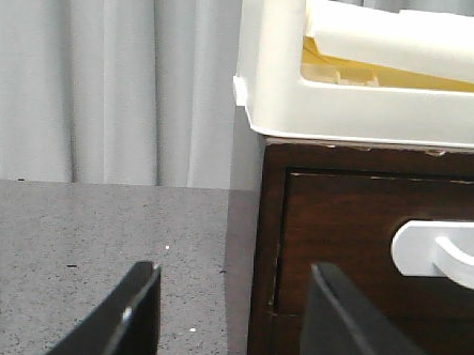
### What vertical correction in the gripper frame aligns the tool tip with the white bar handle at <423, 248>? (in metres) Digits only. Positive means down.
+0.069

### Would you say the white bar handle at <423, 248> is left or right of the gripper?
right

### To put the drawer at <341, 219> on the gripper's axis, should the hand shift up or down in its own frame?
down

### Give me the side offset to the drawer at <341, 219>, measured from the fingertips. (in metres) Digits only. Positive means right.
+0.056

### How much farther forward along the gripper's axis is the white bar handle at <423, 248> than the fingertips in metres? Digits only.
0.136

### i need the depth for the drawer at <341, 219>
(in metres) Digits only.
0.268

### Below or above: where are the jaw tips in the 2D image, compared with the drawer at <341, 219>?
below

